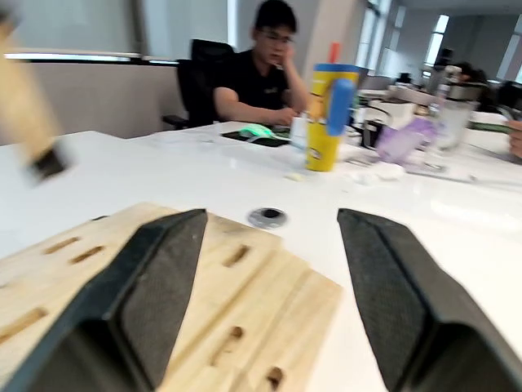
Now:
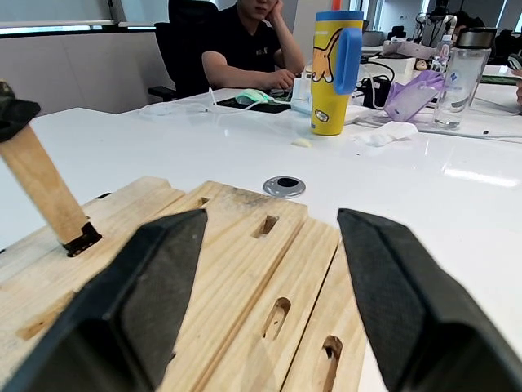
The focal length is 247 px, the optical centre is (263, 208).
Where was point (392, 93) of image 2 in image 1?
[385, 136]
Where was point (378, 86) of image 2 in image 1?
[373, 128]
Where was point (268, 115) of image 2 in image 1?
[267, 149]
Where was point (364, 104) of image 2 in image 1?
[361, 144]
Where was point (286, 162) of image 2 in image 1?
[275, 194]
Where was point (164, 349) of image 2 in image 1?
on the gripper
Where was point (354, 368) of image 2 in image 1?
out of view
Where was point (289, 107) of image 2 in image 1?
[288, 143]
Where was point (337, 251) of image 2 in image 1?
[298, 283]
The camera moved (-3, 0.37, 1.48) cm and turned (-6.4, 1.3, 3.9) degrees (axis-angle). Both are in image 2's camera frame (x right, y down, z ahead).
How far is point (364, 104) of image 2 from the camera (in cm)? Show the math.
Same point in image 1: (361, 144)
Lens distortion: small
Corrected for the turn = (361, 144) rotated by (6.4, -1.3, -3.9) degrees = (352, 108)
Parallax in x = 352 - 364 = -12 px
Pixels from centre = 352 - 263 = 89 px
Depth = (focal length × move right - pixels from centre × move ahead) / parallax = (247 × (-3) - 89 × 1.48) / (-12) = (-741 - 131.72) / (-12) = -872.72 / (-12) = 72.7 cm
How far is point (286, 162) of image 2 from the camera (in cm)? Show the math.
Same point in image 1: (275, 194)
Lens distortion: small
Corrected for the turn = (275, 194) rotated by (6.4, -1.3, -3.9) degrees = (268, 165)
Parallax in x = 268 - 286 = -18 px
Pixels from centre = 268 - 263 = 5 px
Depth = (focal length × move right - pixels from centre × move ahead) / parallax = (247 × (-3) - 5 × 1.48) / (-18) = (-741 - 7.4) / (-18) = -748.4 / (-18) = 41.6 cm
